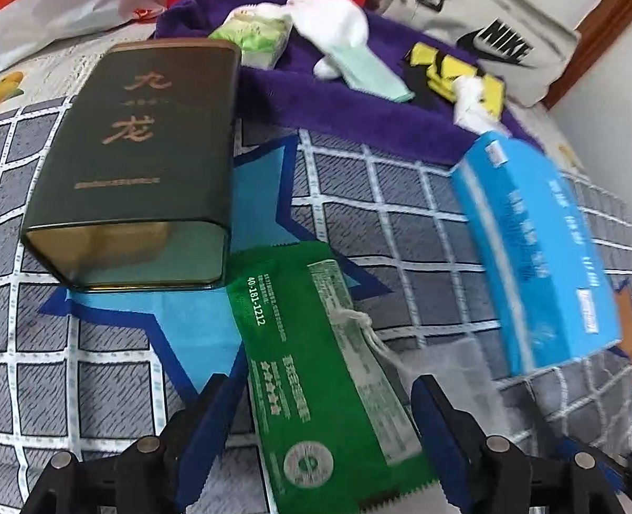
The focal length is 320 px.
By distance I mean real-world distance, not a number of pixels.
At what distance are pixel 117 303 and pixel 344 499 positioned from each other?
0.126 metres

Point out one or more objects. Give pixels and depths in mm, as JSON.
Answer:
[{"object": "checked blanket", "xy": [65, 378], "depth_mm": 102}, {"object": "green label", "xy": [328, 378], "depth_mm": 113}, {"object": "dark green tin", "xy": [138, 158], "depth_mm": 94}, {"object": "white sock", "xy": [333, 27], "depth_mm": 194}, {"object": "small green packet", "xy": [254, 34], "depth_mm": 197}, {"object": "purple towel", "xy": [354, 110], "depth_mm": 191}]

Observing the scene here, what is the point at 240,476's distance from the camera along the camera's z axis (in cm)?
10.8

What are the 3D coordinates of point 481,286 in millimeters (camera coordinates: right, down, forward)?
(109, 17, 192)

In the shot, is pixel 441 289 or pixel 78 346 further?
pixel 441 289

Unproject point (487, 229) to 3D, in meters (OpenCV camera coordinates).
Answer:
(0.113, -0.021, 0.192)

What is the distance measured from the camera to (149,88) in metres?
0.110

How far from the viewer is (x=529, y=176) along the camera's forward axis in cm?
17.1

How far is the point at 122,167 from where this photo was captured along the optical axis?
0.299ft

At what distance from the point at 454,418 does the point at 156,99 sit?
15.6cm

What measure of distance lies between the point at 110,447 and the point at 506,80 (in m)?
0.557

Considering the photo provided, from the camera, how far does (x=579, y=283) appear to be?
0.140 meters

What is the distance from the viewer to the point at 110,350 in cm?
11.8

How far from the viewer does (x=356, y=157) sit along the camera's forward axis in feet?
0.676

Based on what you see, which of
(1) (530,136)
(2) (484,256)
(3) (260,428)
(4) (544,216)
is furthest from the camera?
(1) (530,136)

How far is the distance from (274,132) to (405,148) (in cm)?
9.2

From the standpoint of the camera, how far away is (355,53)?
0.663ft

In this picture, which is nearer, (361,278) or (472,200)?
(361,278)
